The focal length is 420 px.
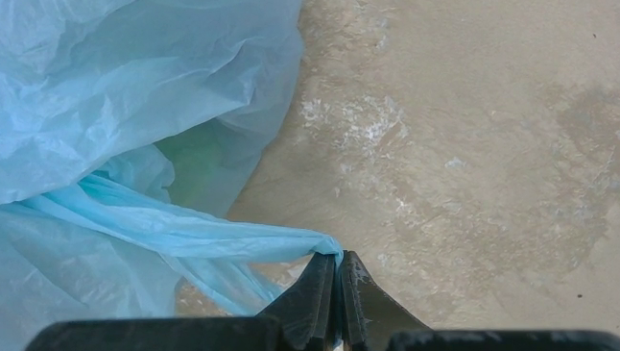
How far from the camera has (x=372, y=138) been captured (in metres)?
0.26

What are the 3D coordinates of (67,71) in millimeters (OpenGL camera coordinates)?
(-91, 39, -166)

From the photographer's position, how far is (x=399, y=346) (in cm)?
3.2

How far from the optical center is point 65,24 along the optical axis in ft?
0.53

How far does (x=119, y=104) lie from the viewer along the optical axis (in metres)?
0.17

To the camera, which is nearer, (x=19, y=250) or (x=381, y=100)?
(x=19, y=250)

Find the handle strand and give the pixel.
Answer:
(199, 231)

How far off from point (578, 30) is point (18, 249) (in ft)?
1.07

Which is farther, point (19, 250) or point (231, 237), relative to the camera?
point (19, 250)

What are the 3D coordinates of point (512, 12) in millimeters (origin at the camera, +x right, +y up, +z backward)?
(128, 103, -255)

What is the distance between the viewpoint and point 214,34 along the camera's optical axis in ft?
0.68

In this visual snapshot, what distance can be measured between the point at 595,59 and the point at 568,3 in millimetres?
40

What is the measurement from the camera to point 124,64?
176mm

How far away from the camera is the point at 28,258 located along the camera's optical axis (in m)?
0.18

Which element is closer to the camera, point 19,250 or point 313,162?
point 19,250

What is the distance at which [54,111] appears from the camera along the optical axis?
6.43 inches

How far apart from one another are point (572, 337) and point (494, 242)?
253mm

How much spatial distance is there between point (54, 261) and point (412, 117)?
20.2cm
